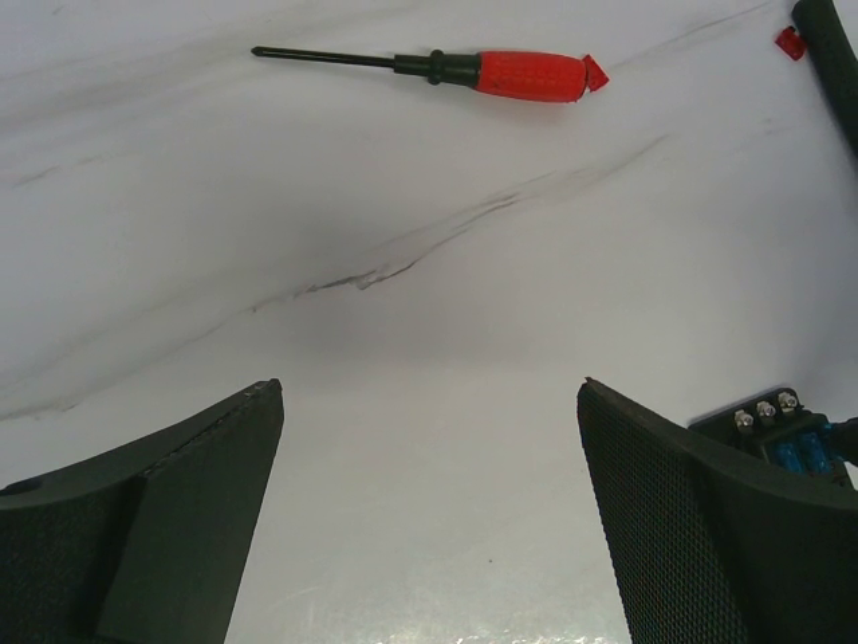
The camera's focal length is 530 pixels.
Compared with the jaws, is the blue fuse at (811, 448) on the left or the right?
Right.
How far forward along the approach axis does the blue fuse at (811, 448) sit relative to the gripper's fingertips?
3.3 centimetres.
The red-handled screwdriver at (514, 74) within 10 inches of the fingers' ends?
Yes.
